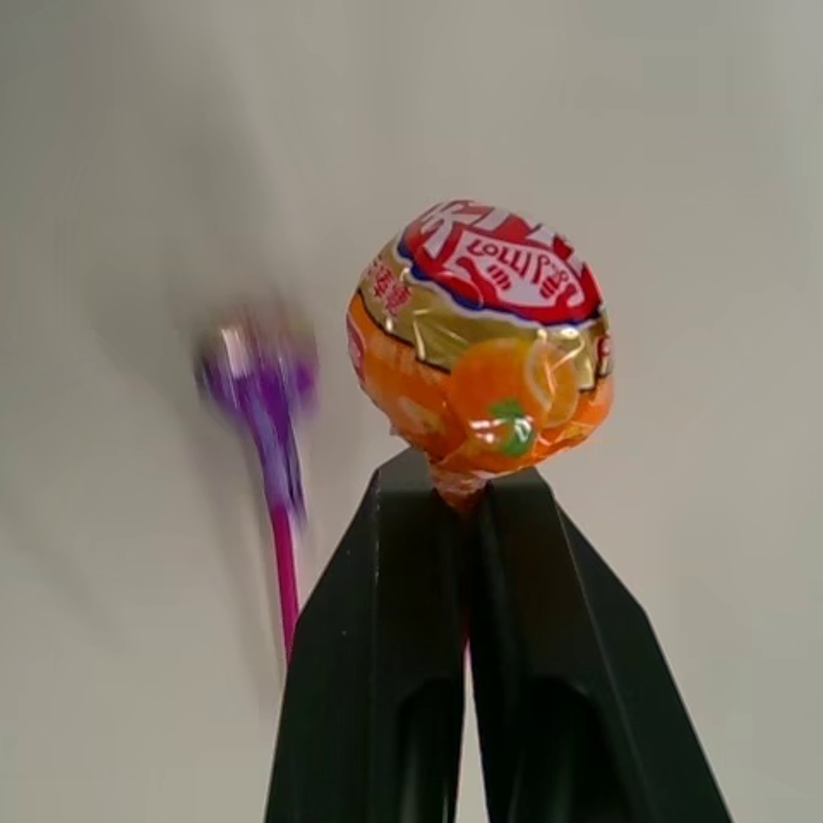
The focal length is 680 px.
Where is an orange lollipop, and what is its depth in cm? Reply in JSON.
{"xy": [479, 343], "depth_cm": 6.7}
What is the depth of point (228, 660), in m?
0.144
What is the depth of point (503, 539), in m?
0.071
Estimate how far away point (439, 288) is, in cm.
7.0
